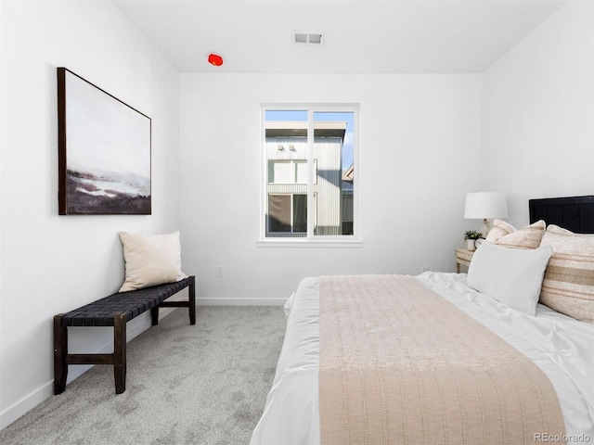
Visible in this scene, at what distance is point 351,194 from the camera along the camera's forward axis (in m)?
3.82

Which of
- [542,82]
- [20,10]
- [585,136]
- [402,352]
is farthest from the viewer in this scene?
[542,82]

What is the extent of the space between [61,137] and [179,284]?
1401mm

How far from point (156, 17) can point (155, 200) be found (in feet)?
5.25

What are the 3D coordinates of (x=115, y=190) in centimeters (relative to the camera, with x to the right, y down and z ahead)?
(-139, -25, 238)

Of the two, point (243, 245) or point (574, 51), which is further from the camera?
point (243, 245)

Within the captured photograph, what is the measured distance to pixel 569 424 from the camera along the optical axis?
0.91 meters

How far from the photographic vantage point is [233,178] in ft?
11.9

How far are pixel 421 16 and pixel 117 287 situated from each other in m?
3.30

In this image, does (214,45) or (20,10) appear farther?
(214,45)

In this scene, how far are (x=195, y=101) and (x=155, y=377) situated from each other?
291 cm

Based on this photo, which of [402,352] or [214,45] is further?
[214,45]

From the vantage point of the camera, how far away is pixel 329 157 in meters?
3.82

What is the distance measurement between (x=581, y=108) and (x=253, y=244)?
3.14 meters

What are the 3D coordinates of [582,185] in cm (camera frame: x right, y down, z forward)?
(207, -27, 225)

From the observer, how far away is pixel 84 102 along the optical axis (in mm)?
2047

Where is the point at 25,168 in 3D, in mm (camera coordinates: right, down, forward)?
(-1461, -292, 1662)

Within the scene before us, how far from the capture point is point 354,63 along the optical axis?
10.9 ft

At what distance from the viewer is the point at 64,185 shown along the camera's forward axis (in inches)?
73.5

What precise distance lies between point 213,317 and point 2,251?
6.43 feet

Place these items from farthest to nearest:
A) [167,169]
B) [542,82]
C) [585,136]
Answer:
[167,169] → [542,82] → [585,136]

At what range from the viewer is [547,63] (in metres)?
2.57

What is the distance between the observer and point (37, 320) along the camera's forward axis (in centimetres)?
174
